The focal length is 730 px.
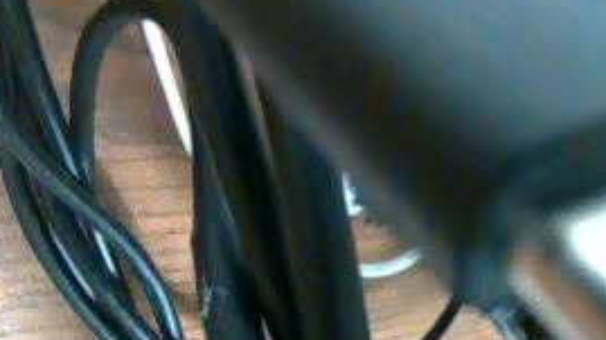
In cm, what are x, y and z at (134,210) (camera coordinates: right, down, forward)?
(-4.1, 1.0, 18.4)

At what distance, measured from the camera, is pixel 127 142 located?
183 millimetres

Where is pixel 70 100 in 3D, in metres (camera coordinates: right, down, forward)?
(-0.051, -0.015, 0.171)

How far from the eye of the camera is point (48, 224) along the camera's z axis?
0.16m

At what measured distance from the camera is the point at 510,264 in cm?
6.0

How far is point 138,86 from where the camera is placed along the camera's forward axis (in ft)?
0.60

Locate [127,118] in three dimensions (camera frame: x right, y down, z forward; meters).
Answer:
(-0.042, -0.012, 0.183)

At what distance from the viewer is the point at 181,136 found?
0.19m

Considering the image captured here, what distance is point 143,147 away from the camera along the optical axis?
0.18m

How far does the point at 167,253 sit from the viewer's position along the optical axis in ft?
0.62

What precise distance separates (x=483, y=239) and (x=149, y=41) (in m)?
0.14

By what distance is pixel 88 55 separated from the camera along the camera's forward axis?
0.17 m

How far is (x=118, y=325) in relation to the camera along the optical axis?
165 millimetres

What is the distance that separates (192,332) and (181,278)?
0.01 metres
